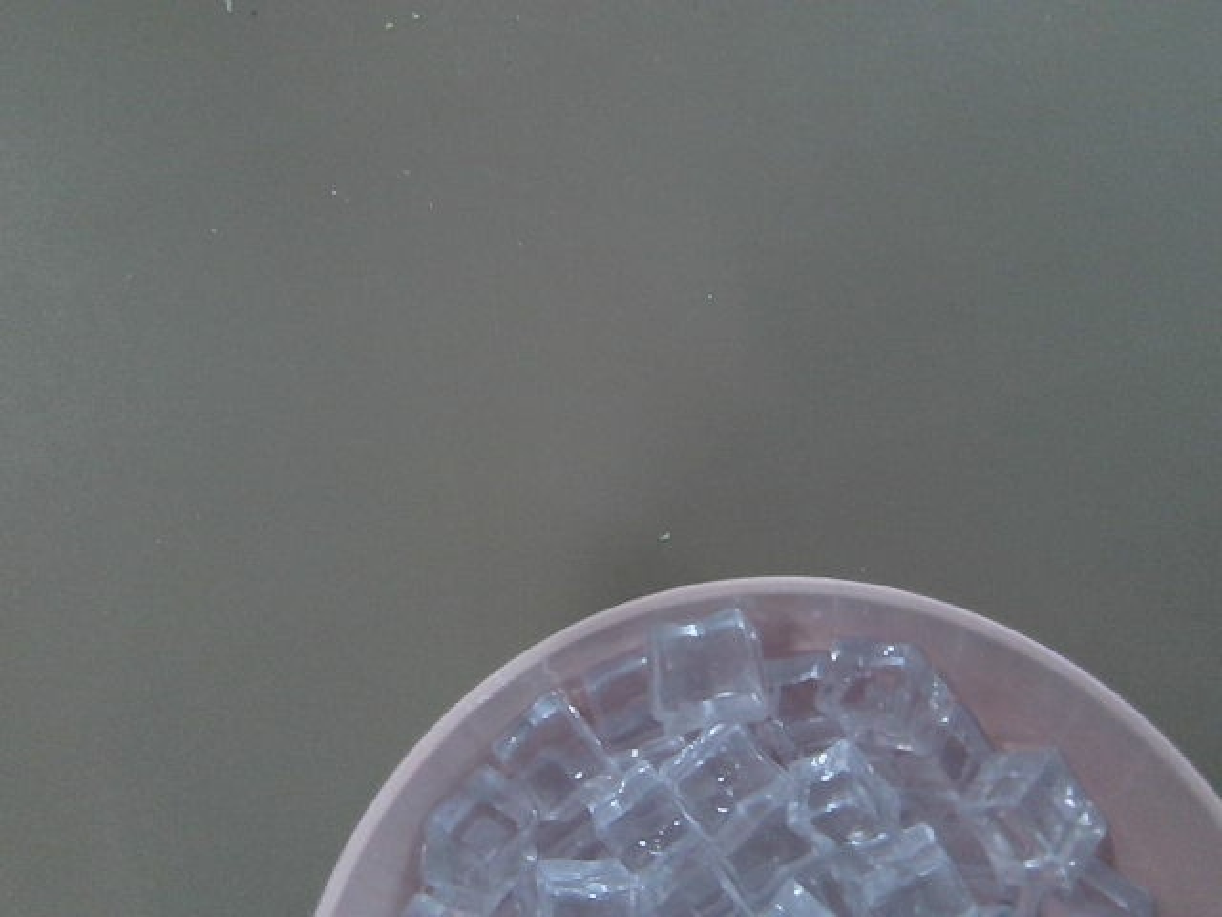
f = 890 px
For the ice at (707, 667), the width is 0.025 metres.
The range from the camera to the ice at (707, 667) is 0.195 metres.
